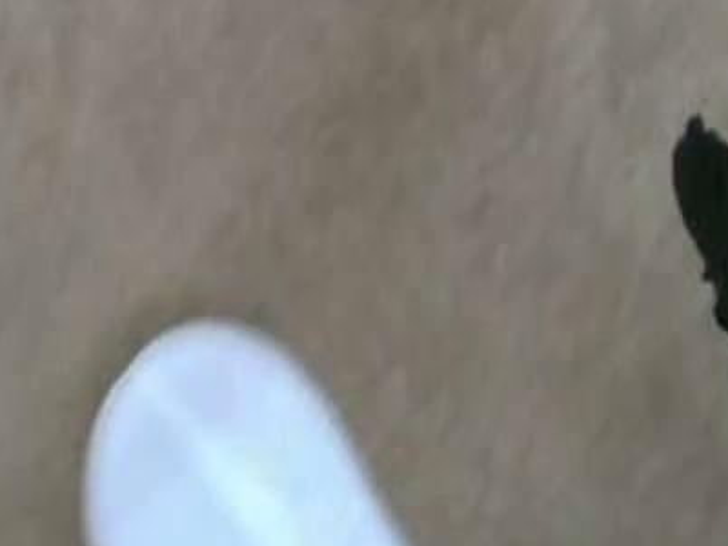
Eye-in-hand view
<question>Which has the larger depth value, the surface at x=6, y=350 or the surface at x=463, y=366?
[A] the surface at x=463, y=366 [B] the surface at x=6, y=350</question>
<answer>[A] the surface at x=463, y=366</answer>
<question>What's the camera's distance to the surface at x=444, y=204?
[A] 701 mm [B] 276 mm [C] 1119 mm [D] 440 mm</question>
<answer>[D] 440 mm</answer>
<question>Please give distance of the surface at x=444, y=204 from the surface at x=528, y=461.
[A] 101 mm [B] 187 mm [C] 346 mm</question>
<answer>[A] 101 mm</answer>
